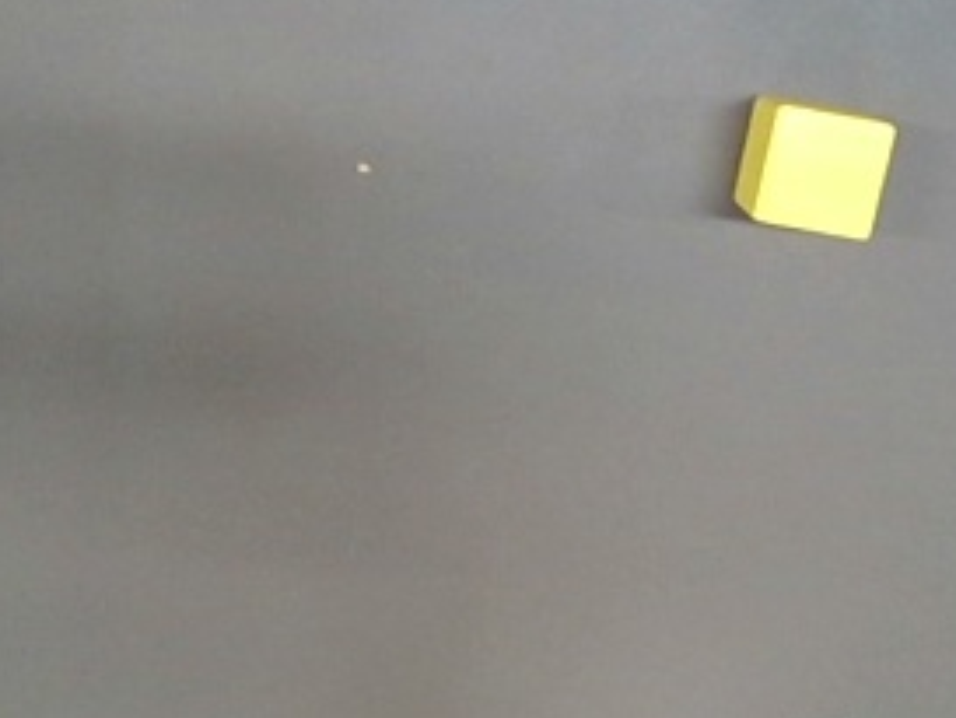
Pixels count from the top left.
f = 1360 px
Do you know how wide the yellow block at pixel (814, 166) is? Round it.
That'd be about 6 cm.
